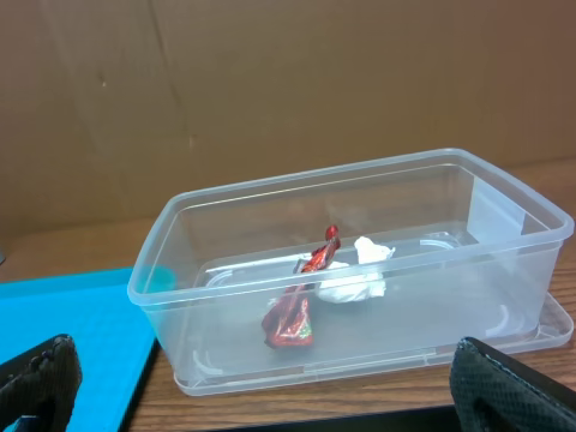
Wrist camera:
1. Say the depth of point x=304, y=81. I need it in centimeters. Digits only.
55.1
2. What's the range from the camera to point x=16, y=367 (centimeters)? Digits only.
7.1
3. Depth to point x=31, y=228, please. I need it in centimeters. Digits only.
66.5
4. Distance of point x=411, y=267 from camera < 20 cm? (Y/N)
N
